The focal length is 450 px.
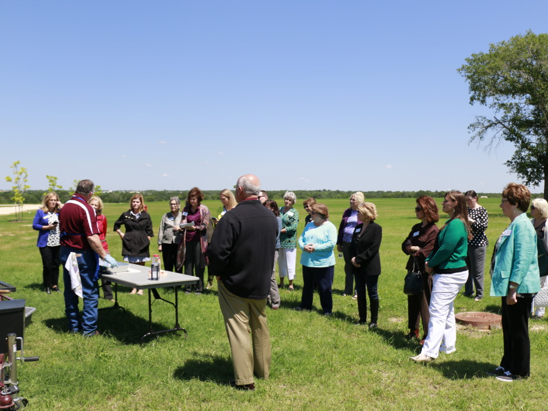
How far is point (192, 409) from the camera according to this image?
433cm

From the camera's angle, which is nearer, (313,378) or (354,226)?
(313,378)

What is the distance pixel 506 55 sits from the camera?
34.0m

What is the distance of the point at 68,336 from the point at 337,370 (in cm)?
388

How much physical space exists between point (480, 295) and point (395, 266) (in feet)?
15.6

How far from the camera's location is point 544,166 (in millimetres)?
33781

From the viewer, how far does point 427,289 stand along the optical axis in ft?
20.1

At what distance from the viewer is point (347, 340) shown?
637cm

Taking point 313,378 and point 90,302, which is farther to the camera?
point 90,302

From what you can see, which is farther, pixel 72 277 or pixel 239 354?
pixel 72 277

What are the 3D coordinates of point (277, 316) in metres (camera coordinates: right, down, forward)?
(0.06, 1.89, 7.69)

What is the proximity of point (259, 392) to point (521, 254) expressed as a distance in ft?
10.2

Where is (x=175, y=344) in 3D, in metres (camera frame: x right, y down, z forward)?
(-1.36, 1.93, 6.27)

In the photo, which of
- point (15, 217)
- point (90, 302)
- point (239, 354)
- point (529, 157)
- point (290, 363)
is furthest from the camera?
point (15, 217)

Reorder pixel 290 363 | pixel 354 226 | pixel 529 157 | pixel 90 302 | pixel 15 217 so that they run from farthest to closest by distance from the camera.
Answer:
pixel 15 217 > pixel 529 157 > pixel 354 226 > pixel 90 302 > pixel 290 363

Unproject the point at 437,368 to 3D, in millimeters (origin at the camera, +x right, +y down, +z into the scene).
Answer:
(1958, 1958, 5348)

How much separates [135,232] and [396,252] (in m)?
10.9

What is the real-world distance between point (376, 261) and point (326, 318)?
4.90ft

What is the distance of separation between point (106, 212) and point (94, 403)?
4907 centimetres

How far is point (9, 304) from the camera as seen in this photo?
4111mm

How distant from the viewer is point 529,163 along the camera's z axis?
33996mm

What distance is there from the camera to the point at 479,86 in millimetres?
36352

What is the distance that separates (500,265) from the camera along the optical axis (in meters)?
4.79
